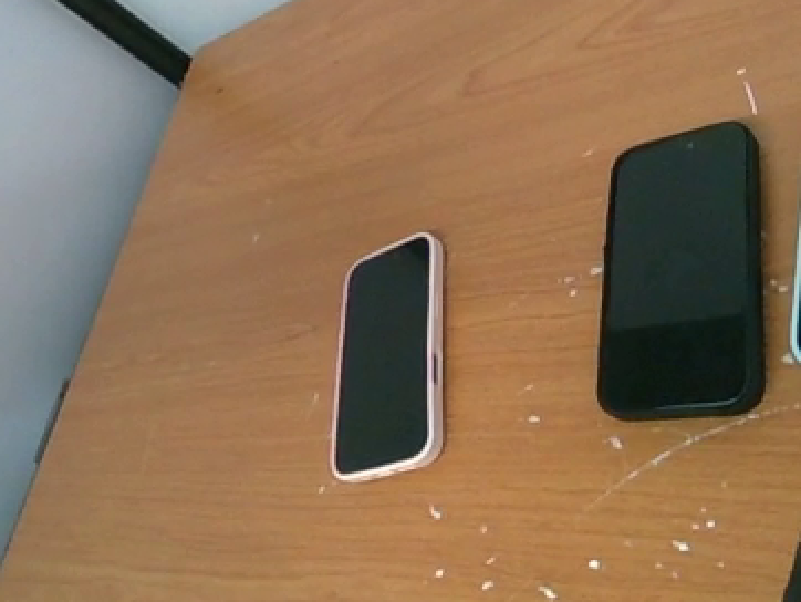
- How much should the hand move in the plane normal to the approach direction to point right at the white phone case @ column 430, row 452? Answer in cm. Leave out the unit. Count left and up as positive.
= (-3, -25)
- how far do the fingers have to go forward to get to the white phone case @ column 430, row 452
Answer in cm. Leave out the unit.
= 29
